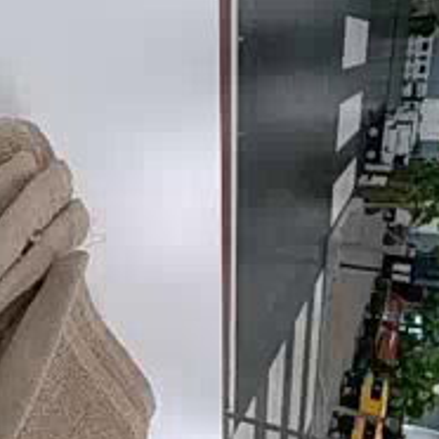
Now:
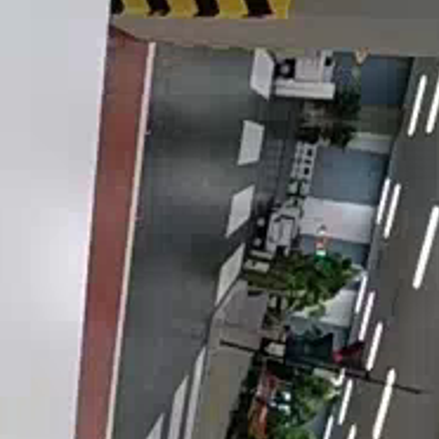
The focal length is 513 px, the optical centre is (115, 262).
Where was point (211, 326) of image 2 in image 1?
[327, 250]
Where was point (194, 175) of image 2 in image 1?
[295, 84]
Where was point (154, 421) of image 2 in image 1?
[277, 348]
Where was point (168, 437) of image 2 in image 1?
[293, 364]
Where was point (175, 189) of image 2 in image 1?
[275, 107]
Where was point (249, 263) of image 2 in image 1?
[363, 178]
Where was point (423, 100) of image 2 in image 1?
out of view
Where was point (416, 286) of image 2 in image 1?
out of view
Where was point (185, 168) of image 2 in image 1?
[284, 77]
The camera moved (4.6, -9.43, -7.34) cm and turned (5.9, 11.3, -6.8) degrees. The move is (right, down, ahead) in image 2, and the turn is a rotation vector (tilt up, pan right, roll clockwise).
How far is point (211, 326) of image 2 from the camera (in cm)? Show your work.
In image 1: (327, 250)
Lens distortion: small
With the camera's turn undone = (327, 250) rotated by (-5.9, -11.3, 6.8) degrees = (214, 320)
Parallax in y = 320 − 326 = -6 px, too small to triangulate
Depth ≈ 662.0 cm
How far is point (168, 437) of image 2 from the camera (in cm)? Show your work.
In image 1: (293, 364)
Lens distortion: small
With the camera's turn undone = (293, 364) rotated by (-5.9, -11.3, 6.8) degrees = (173, 429)
Parallax in y = 429 − 437 = -8 px, too small to triangulate
Depth ≈ 542.1 cm
